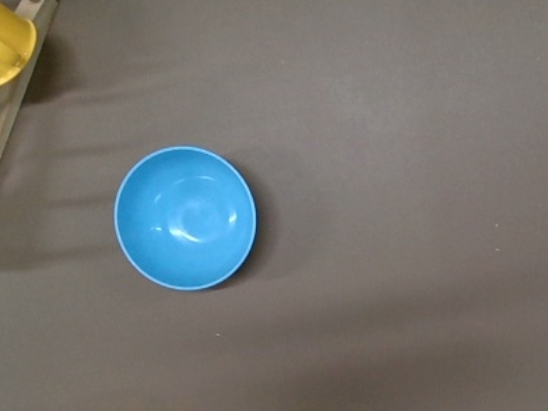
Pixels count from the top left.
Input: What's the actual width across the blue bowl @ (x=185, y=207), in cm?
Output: approximately 13.6 cm
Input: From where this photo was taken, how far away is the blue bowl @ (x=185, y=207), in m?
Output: approximately 0.547 m
